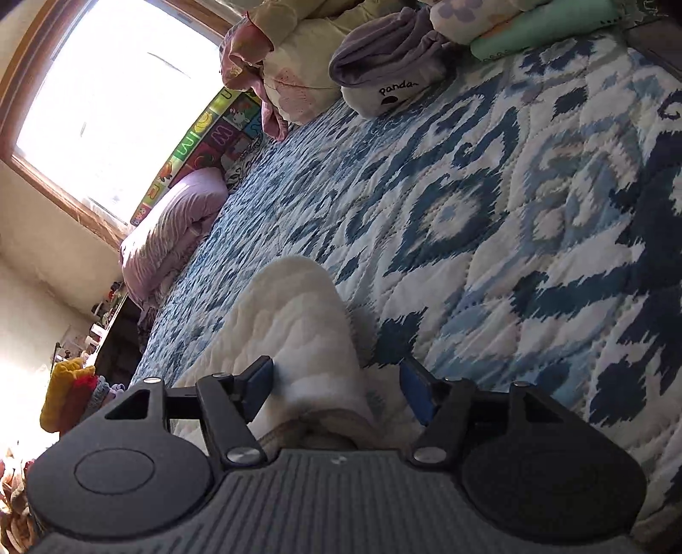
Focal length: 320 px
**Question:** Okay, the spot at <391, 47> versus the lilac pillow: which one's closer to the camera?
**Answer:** the spot at <391, 47>

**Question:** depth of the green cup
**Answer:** no green cup visible

